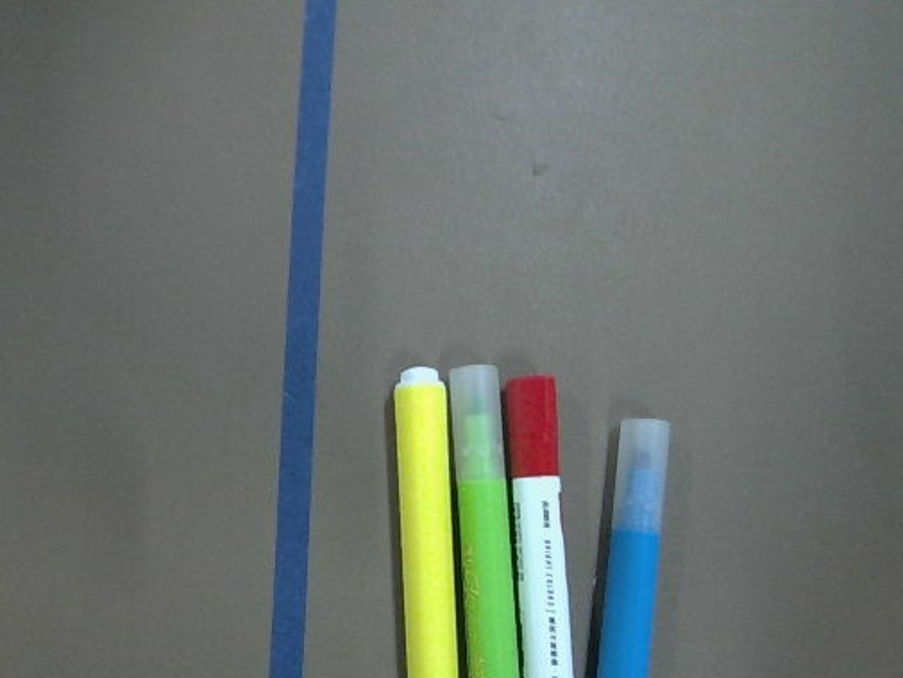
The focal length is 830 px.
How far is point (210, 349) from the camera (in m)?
0.257
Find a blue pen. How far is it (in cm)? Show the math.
Pixel: (642, 440)
Edge pixels: (602, 631), (650, 635)
Size in pixels = √((650 − 602)² + (635 − 631)²) = 48 px
Real size ≈ 1.4 cm
Distance from the camera = focal length × real size ÷ size in pixels = 830 × 1.4 ÷ 48 = 24.2 cm
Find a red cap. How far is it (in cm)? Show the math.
Pixel: (531, 396)
Edge pixels: (531, 376), (533, 476)
Size in pixels = √((533 − 531)² + (476 − 376)²) = 100 px
Real size ≈ 3.1 cm
Distance from the camera = focal length × real size ÷ size in pixels = 830 × 3.1 ÷ 100 = 25.7 cm
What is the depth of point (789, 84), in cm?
29.2
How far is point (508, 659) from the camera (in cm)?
25.0
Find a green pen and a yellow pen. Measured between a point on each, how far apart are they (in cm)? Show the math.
Green pen: at (476, 408), depth ≈ 25.8 cm
Yellow pen: at (421, 392), depth ≈ 25.3 cm
Gap in the image plane ≈ 1.8 cm
Depth gap = 25.8 − 25.3 = 0.5 cm
Straight-line distance = √(gap in the image plane² + depth gap²) = √(1.8² + 0.5²) = 1.9 cm
